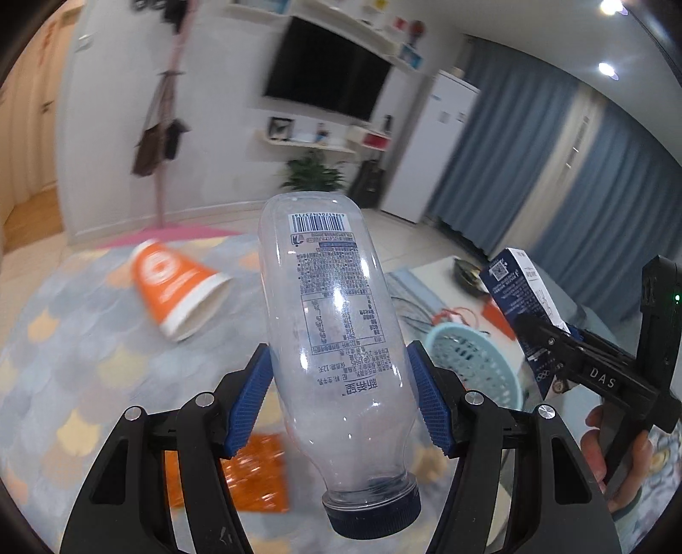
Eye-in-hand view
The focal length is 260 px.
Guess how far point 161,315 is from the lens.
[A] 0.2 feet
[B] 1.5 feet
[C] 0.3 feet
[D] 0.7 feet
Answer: D
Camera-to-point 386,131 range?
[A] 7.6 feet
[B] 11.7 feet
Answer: A
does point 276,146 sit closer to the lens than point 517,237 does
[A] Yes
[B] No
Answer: A
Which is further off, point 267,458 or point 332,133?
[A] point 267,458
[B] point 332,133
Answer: B
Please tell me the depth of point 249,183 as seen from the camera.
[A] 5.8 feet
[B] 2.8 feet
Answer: A
